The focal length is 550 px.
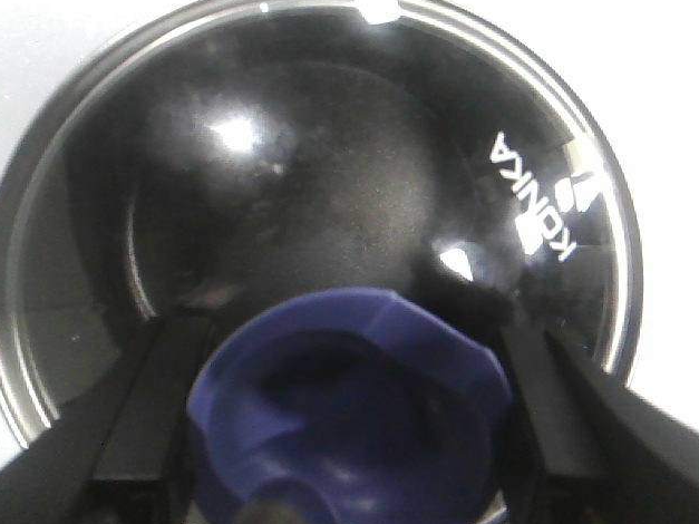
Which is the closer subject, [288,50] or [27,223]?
[27,223]

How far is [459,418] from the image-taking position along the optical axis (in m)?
0.095

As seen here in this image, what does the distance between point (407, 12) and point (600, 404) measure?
9.6cm

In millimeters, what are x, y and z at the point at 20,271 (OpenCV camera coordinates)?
(-83, 2, 140)

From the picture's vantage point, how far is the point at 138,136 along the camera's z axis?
0.593 ft

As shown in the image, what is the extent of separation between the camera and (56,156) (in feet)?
0.436

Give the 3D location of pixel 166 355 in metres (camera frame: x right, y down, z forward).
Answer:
(-0.032, 0.016, 0.097)

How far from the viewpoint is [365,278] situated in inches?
8.05

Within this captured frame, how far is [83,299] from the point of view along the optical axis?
17.5cm

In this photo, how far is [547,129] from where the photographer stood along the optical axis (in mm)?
153

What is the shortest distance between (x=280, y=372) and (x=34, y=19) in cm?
18.5

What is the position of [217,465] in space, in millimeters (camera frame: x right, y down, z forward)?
(-22, 33, 92)

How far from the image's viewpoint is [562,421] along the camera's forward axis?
87mm

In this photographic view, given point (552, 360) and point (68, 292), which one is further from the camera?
point (68, 292)

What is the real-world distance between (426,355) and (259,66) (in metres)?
0.124

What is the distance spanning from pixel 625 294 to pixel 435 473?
92 mm

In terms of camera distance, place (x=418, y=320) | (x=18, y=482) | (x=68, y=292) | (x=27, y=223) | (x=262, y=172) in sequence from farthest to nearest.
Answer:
1. (x=262, y=172)
2. (x=68, y=292)
3. (x=27, y=223)
4. (x=418, y=320)
5. (x=18, y=482)

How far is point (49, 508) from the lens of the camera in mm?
67

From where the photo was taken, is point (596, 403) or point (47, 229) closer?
point (596, 403)

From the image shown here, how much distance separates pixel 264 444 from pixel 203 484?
1.1 cm

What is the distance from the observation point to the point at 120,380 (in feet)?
0.295

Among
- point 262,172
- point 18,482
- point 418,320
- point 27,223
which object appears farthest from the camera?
point 262,172

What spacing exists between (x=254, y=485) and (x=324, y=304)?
0.032 m
